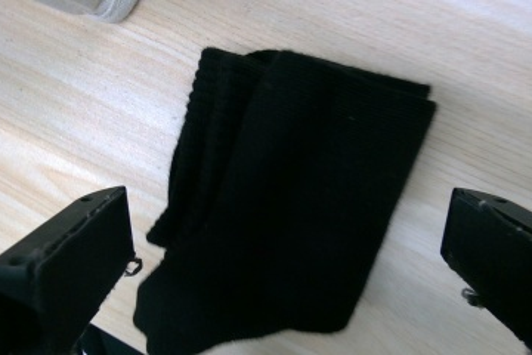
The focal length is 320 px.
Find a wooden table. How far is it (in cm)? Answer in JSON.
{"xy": [34, 111], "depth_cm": 14.8}
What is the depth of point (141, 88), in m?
0.135
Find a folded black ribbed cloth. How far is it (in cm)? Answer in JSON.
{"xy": [315, 139], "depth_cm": 11.1}
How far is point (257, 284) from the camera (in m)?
0.128
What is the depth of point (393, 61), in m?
0.113
